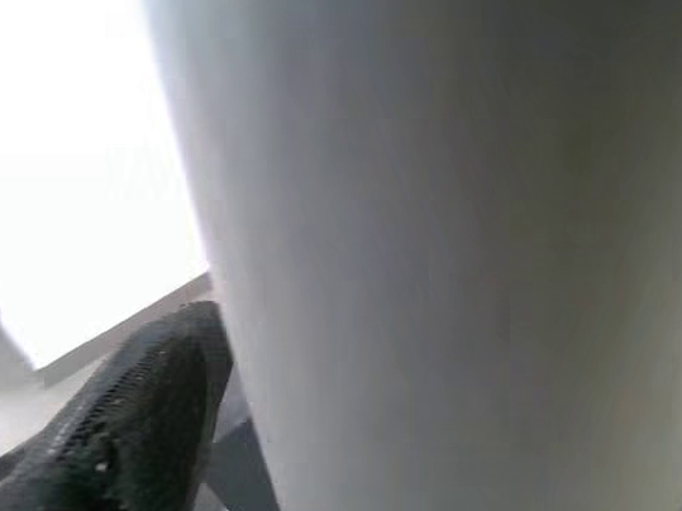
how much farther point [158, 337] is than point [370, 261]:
1.3 inches
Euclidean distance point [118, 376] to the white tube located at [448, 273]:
1.9 inches
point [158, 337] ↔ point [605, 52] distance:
2.5 inches
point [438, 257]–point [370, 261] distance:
0.2 inches
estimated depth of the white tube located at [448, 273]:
1.6 inches
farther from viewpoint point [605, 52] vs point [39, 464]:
Point [39, 464]
